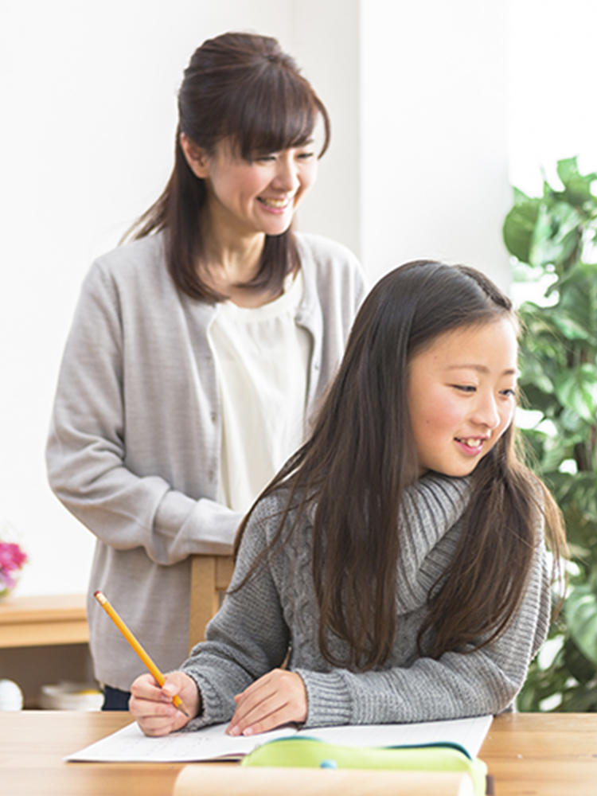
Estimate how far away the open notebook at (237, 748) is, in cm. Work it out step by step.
Edge pixels: (88, 745), (486, 735)
Real size ≈ 36.3 cm
Apparent size = √((486 - 88)² + (745 - 735)²) = 398 px
Focal length ≈ 2430 px
Depth = focal length × real size / apparent size = 2430 × 36.3 / 398 = 221.6 cm
